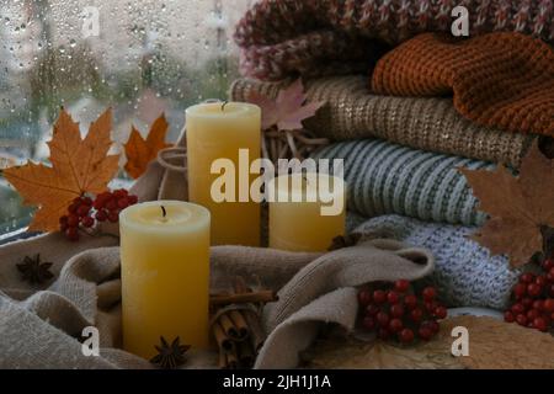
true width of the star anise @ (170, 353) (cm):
3.1
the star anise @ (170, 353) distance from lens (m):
0.975
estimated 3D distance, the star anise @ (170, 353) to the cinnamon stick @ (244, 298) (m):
0.081
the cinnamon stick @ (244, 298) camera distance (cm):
102.2
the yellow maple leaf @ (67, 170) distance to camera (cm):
114.3
